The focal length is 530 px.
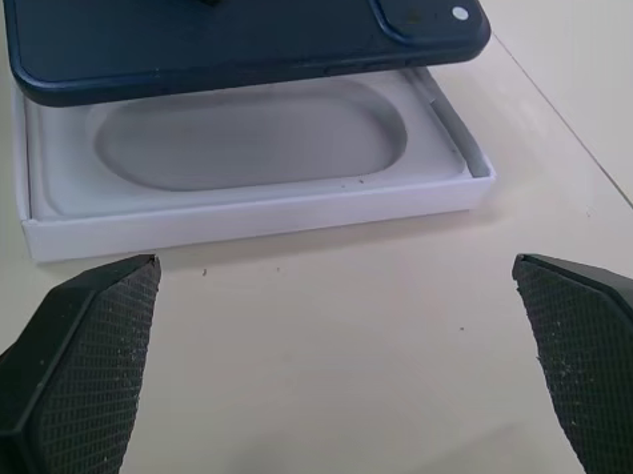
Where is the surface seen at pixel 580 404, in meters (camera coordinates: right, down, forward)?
(0.040, 0.026, 0.082)

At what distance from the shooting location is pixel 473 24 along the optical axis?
0.195 meters

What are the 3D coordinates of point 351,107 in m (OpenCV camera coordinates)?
(0.016, -0.062, 0.251)

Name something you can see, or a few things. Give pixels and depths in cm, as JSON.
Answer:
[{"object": "white box", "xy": [257, 204], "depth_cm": 19.1}]

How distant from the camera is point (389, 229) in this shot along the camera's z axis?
220mm

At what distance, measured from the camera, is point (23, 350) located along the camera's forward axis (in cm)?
6.3

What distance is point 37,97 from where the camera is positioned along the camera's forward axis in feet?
0.477

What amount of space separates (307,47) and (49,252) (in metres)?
0.109

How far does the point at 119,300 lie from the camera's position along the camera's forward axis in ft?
0.264

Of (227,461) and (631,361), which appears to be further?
(227,461)

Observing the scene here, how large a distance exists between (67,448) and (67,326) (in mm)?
15

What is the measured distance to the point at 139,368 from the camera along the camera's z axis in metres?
0.087

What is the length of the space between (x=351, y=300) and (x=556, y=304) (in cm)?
11.0

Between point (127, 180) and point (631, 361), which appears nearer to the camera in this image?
point (631, 361)

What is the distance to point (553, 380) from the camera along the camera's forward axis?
90mm

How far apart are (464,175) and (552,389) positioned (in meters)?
0.156

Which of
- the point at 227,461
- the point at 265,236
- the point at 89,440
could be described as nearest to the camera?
the point at 89,440

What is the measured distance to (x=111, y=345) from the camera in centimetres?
7.6
